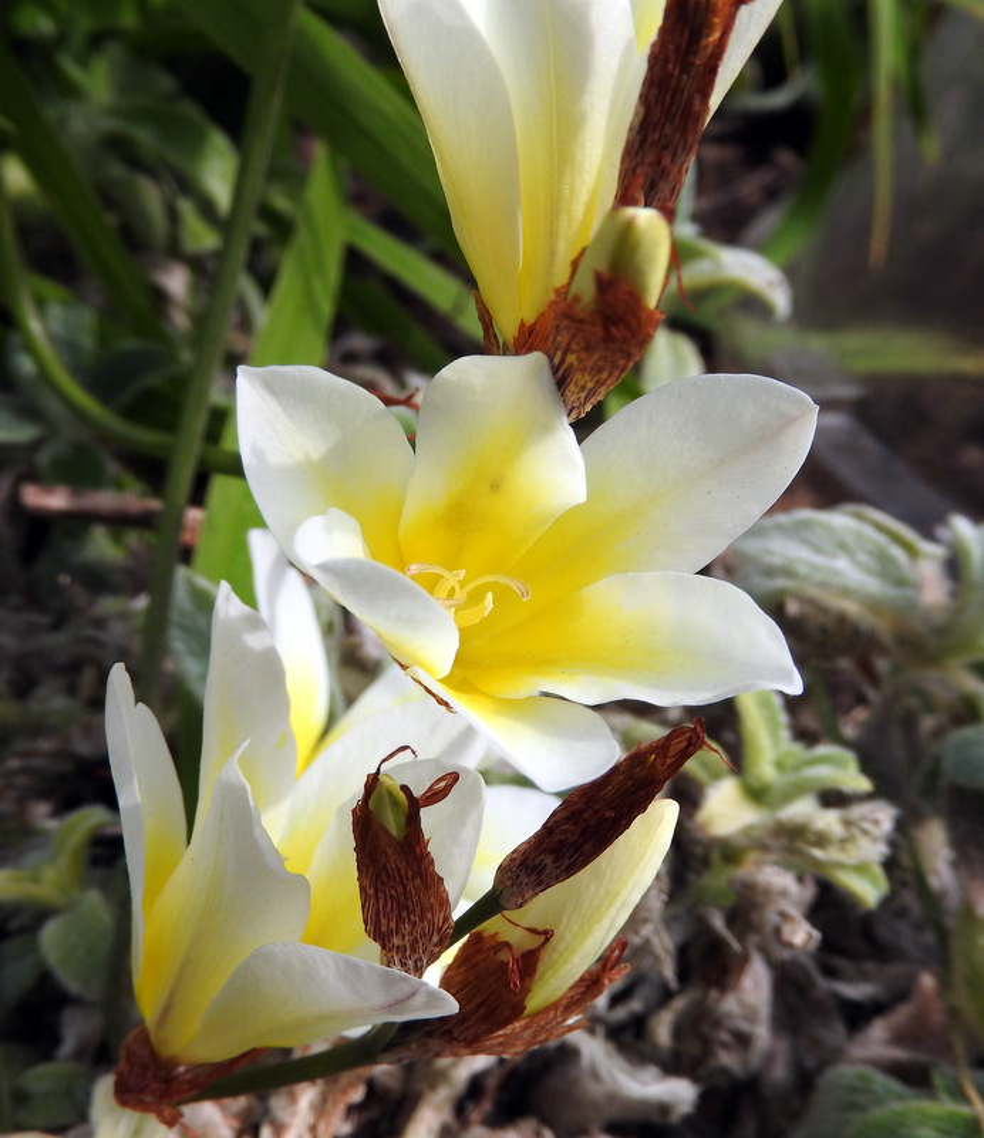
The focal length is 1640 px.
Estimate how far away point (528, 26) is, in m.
0.12
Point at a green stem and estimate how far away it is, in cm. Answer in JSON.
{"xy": [303, 1066], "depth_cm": 13.0}
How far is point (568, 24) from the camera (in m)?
0.12
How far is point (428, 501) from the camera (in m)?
0.12
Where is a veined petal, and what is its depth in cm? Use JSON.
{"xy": [643, 645], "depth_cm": 12.0}
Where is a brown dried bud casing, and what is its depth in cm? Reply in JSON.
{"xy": [595, 817], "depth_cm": 11.6}
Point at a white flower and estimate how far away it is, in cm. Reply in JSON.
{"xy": [533, 538], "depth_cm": 12.7}
